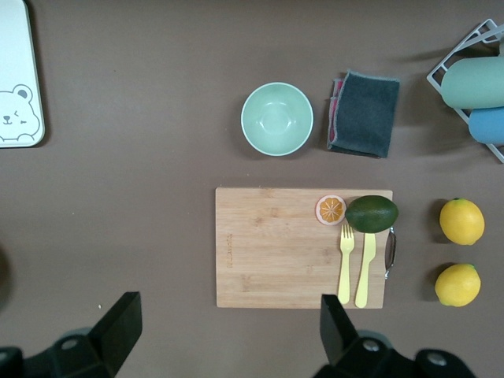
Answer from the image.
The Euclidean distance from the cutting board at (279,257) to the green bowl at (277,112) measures 10.7 in.
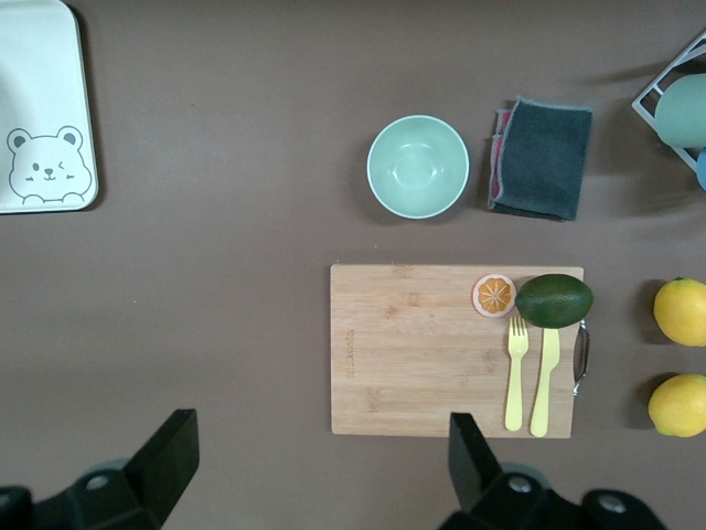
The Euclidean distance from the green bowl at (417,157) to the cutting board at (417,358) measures 10.4 in.
